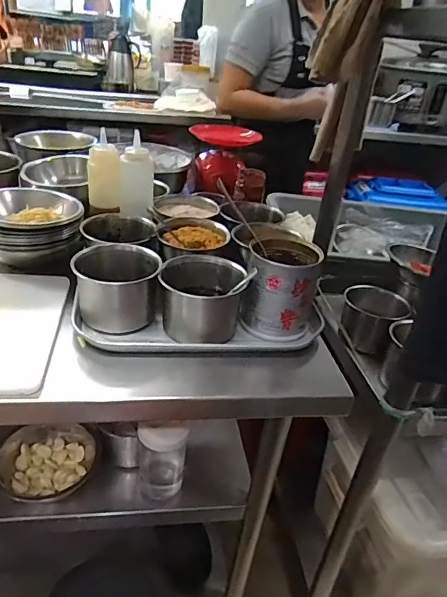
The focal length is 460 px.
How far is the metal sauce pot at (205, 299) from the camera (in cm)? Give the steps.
Edge pixels: (158, 276), (252, 276)
Physical span ≈ 13.3 cm
Span in pixels = 252 − 158 = 94 px
Depth = focal length × physical span ÷ span in pixels = 460 × 13.3 ÷ 94 = 65.1 cm
